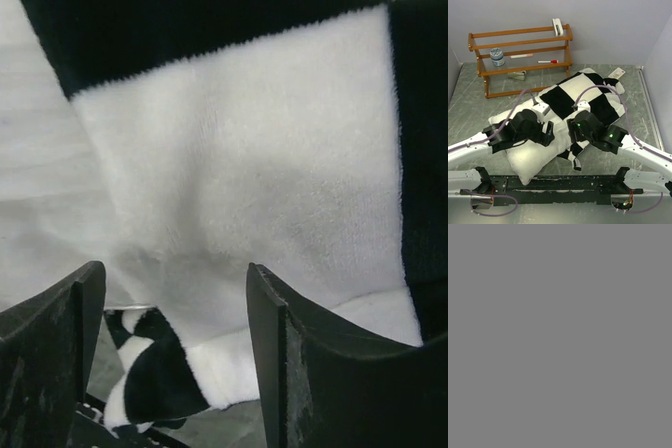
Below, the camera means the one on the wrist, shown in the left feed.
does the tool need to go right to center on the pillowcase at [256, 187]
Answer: Yes
